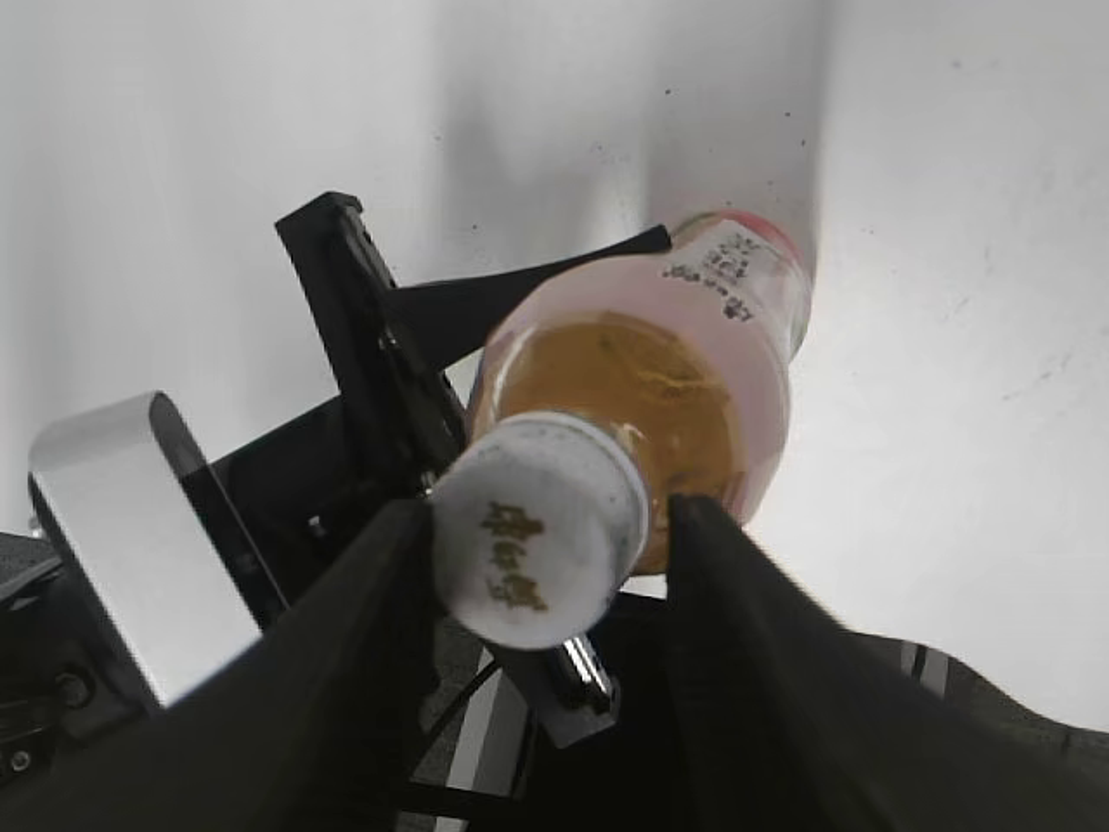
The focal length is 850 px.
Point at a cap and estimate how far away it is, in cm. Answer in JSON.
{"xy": [539, 552], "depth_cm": 10.5}
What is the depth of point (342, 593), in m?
0.091
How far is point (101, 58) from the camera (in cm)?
36.8
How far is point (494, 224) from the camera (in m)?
0.331
